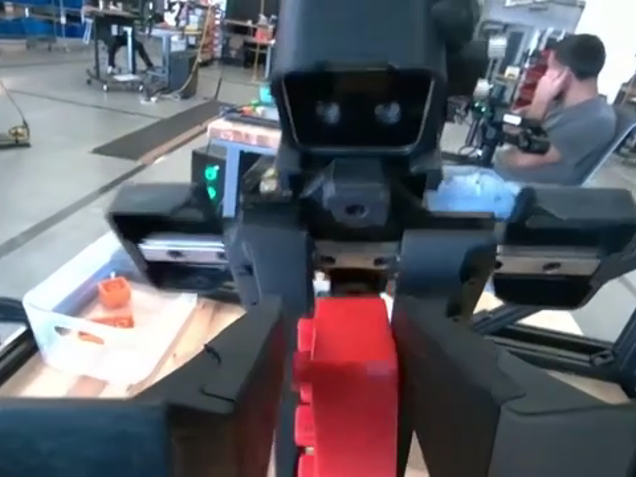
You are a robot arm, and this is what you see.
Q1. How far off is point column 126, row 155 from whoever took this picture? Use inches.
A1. 129.9 in

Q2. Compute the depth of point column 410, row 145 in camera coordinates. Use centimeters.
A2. 15.0 cm

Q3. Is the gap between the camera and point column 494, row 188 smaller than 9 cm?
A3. Nope

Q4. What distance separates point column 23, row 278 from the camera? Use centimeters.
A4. 181.6 cm

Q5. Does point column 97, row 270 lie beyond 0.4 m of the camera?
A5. Yep

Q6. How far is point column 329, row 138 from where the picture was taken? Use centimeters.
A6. 14.8 cm

